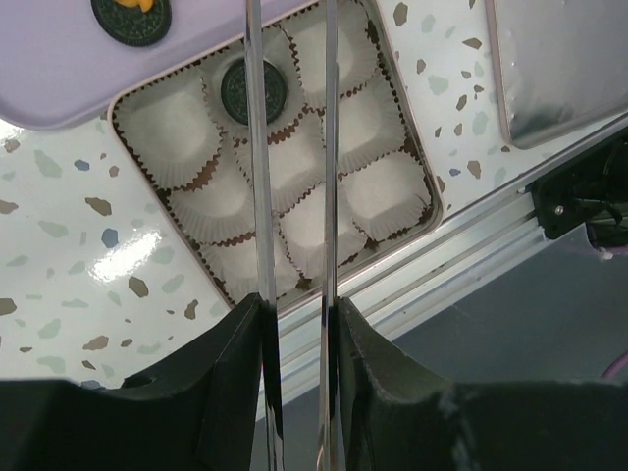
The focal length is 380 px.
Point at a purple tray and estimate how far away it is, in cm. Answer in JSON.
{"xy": [64, 69], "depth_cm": 24.8}
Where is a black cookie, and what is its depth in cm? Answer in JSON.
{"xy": [131, 26], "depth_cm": 23.8}
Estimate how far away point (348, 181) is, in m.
0.31
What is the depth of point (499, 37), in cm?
32.1
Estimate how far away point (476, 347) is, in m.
0.42
